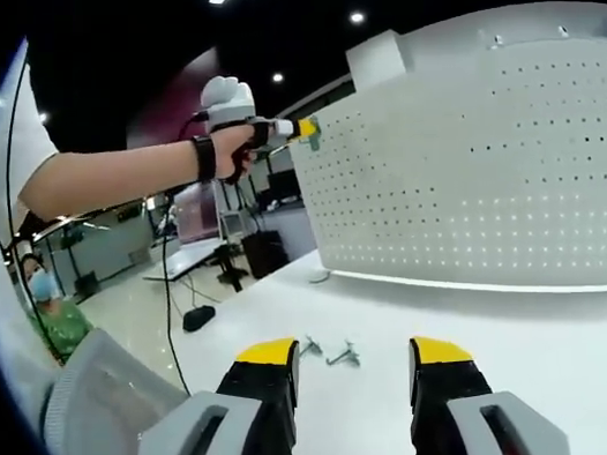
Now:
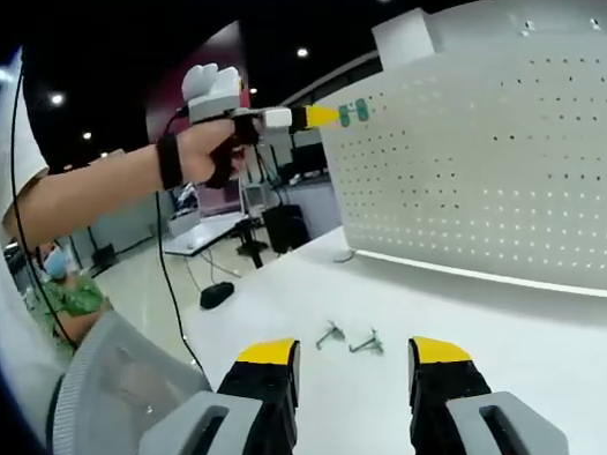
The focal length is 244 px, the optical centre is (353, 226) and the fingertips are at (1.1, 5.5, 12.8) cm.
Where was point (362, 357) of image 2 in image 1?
[339, 369]
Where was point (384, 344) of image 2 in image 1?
[360, 355]
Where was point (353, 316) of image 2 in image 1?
[330, 332]
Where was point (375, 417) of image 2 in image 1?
[355, 423]
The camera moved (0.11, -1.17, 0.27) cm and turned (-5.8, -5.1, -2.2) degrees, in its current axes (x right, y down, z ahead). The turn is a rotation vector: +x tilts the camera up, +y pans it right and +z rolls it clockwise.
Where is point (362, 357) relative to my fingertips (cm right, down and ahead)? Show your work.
Same point in image 1: (339, 369)
Lens distortion: too large to triangulate
Depth ≈ 28.3 cm
Right of the camera ≈ 1.2 cm
Down from the camera ≈ 17.0 cm
From the fingertips = (right, down, depth) - fingertips = (1.2, 17.0, 28.3) - (1.1, 5.5, 12.8) = (0.1, 11.5, 15.5) cm
Would closing now pinch that exact spot? no
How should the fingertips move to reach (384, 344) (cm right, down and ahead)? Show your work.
Same point in image 1: (360, 355)
Lens distortion: too large to triangulate
Depth ≈ 29.8 cm
Right of the camera ≈ 4.2 cm
Down from the camera ≈ 15.8 cm
From the fingertips = (right, down, depth) - fingertips = (4.2, 15.8, 29.8) - (1.1, 5.5, 12.8) = (3.1, 10.3, 17.0) cm
Would closing now pinch that exact spot? no
